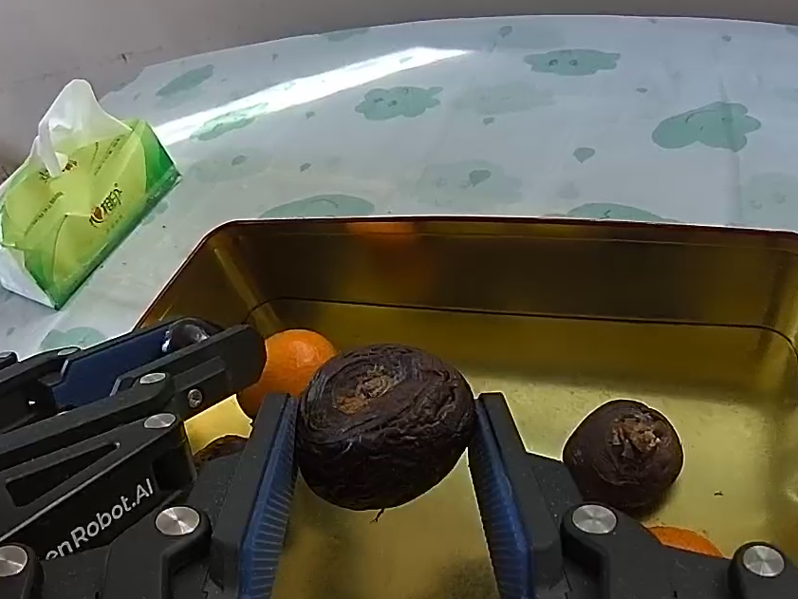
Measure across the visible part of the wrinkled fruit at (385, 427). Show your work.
Actual size ≈ 3.5 cm
Edges: (377, 515), (393, 344)
Size in pixels = √((393 − 377)² + (515 − 344)²) = 172 px
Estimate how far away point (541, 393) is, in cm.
19.6
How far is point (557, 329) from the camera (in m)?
0.213
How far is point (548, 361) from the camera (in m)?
0.205
